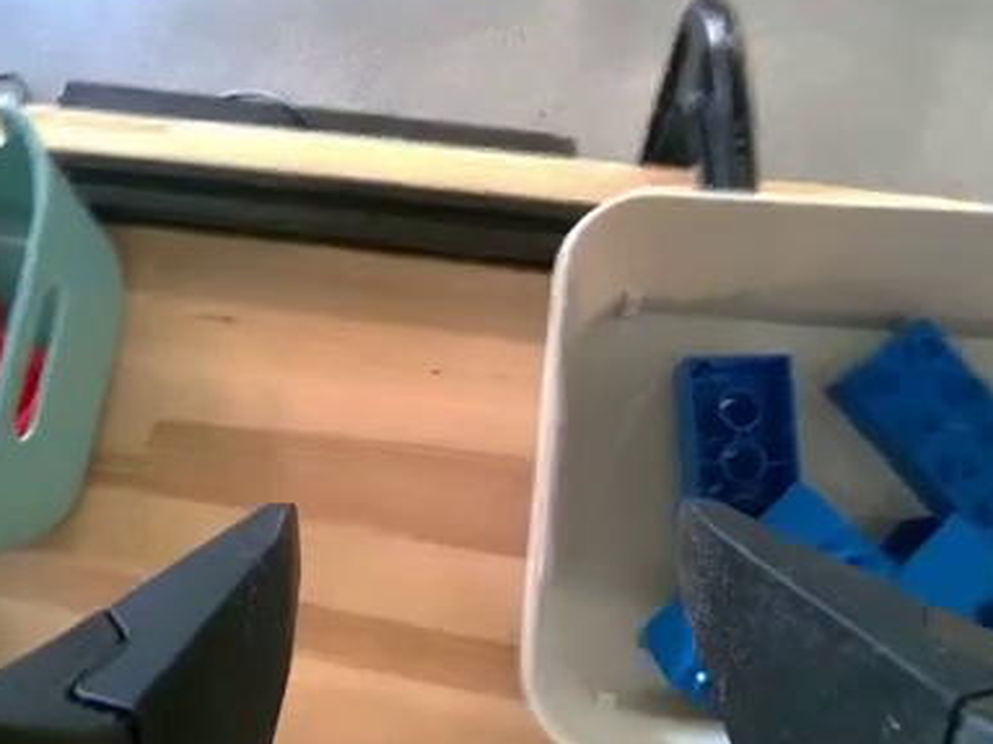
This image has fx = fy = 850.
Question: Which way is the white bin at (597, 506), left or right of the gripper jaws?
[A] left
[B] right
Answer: B

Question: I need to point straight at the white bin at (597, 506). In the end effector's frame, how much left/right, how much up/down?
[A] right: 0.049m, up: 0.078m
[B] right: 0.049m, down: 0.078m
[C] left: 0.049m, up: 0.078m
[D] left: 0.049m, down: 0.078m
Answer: B

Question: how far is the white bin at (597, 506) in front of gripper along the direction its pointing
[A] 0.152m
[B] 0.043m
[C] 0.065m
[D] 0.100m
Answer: A

